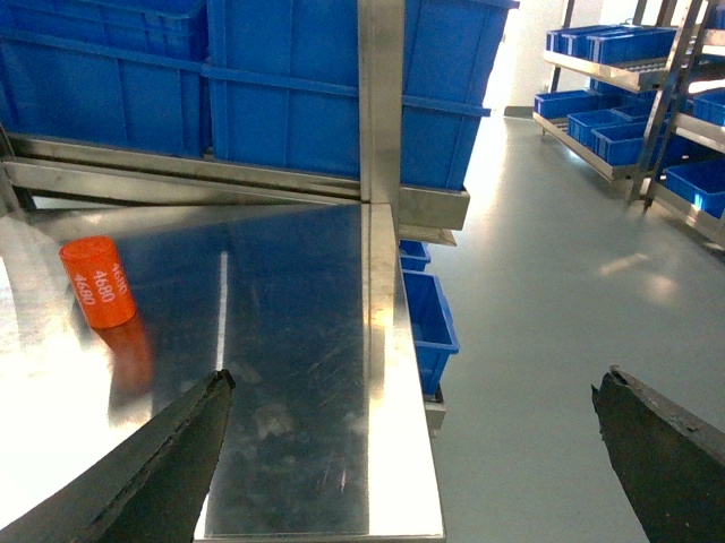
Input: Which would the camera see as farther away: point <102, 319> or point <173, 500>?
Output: point <102, 319>
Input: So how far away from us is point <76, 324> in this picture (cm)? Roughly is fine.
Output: 47
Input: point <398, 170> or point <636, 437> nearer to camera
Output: point <636, 437>
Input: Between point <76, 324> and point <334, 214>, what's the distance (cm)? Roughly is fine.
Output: 39
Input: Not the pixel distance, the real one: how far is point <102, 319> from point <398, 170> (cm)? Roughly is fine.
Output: 47
